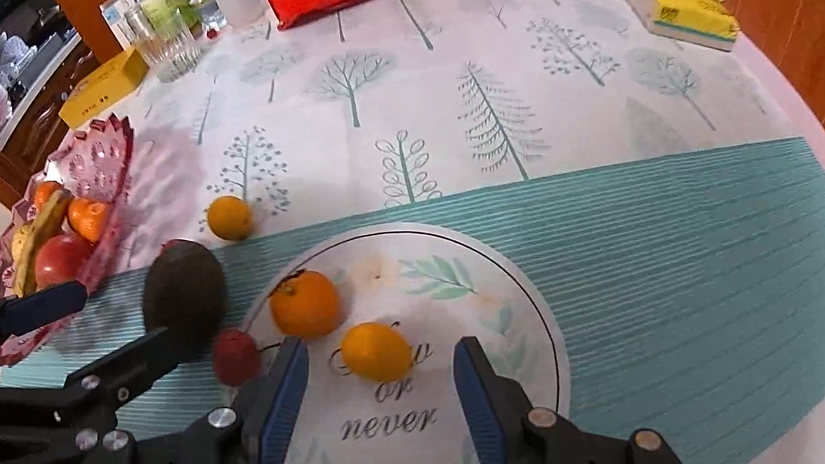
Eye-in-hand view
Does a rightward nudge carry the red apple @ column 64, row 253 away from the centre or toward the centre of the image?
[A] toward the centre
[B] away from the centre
A

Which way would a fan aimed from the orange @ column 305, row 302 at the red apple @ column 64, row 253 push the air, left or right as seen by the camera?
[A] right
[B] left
B

